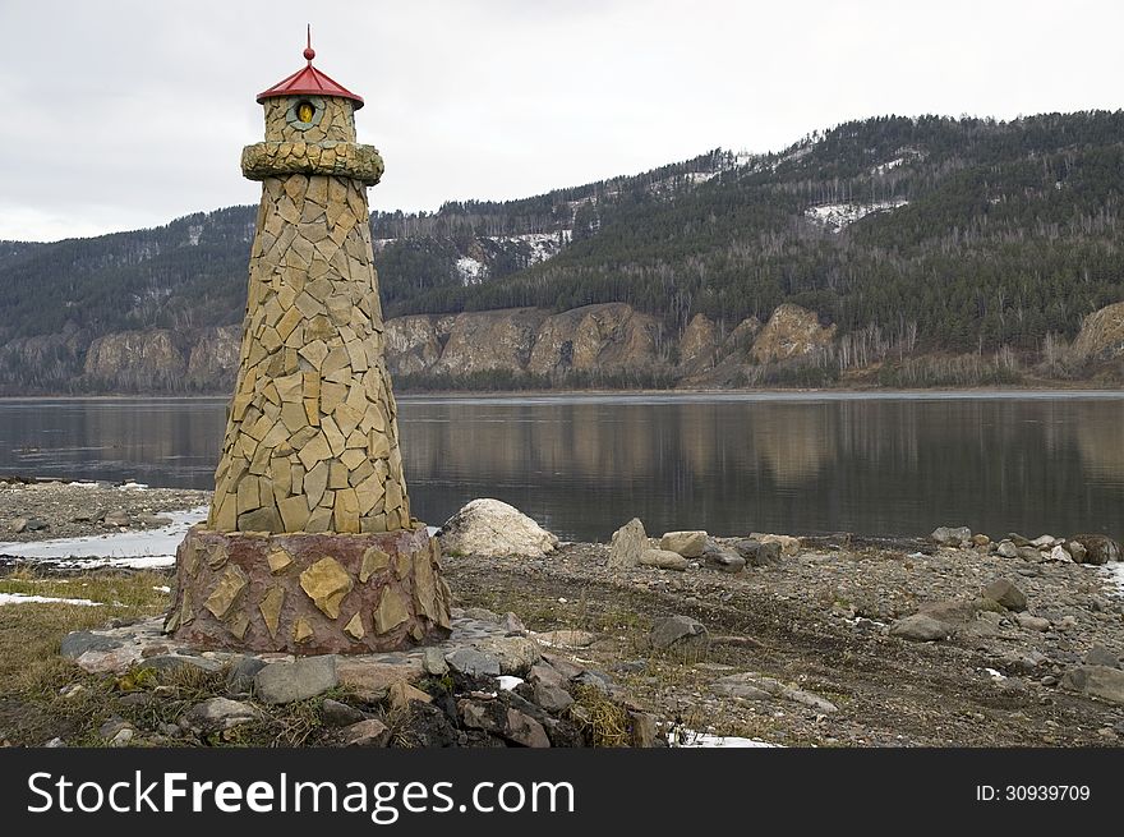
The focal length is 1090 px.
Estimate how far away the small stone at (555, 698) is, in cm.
835.9
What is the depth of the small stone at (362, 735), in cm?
730.9
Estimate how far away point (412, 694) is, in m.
7.86
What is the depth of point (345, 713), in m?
7.55
